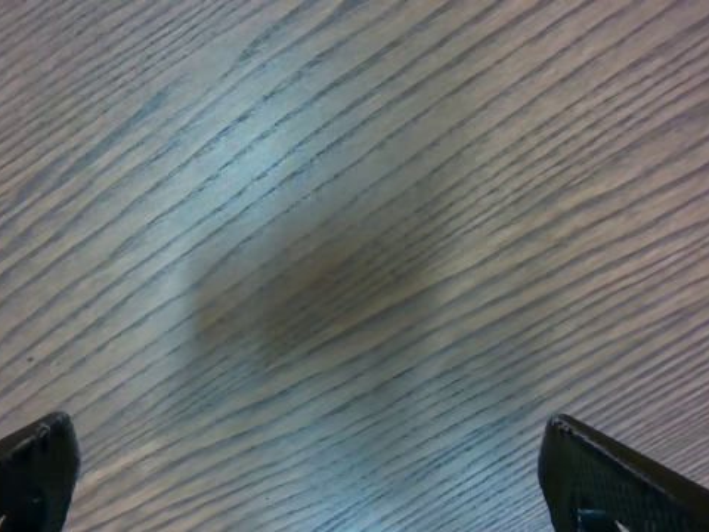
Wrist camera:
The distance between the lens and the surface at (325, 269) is 19.8 cm.
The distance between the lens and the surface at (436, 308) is 20.4 cm.
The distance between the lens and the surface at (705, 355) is 21.9 cm.
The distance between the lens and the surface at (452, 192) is 20.0 cm.
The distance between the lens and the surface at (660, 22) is 20.1 cm.
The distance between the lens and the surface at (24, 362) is 18.9 cm.
